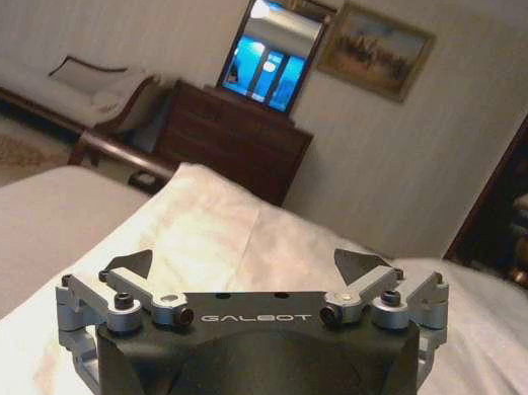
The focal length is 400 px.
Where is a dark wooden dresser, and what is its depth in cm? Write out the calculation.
Location: (253, 146)
Opposite edges: (167, 113), (297, 167)
Apparent size = sqrt((297 - 167)^2 + (167 - 113)^2) = 141 px
Physical size ≈ 111.8 cm
Depth = focal length * physical size / apparent size = 400 * 111.8 / 141 = 317.2 cm
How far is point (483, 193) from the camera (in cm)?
336.9
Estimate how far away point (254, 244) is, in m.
1.19
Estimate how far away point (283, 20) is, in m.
3.40
